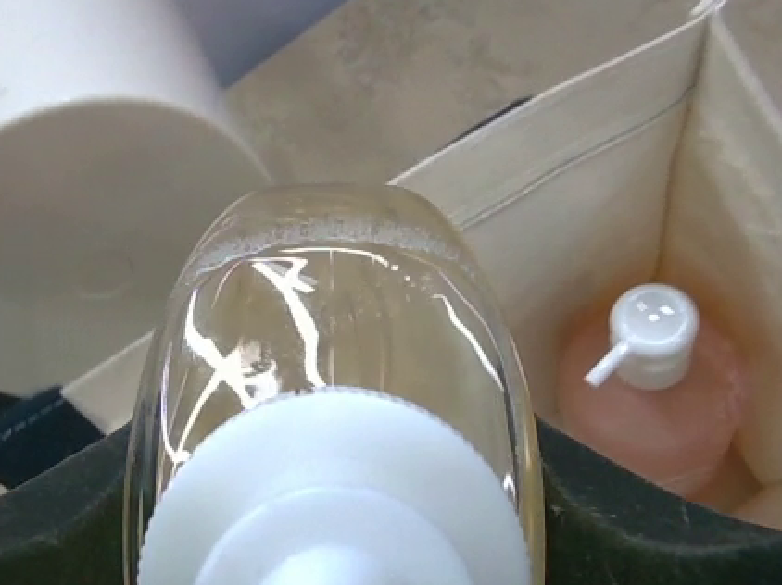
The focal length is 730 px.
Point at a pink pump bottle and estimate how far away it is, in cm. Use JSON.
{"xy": [655, 387], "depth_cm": 28.5}
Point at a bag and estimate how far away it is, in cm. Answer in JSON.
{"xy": [608, 156], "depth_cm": 23.7}
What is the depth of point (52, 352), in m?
0.46
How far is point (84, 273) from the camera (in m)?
0.41
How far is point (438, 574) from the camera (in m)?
0.06
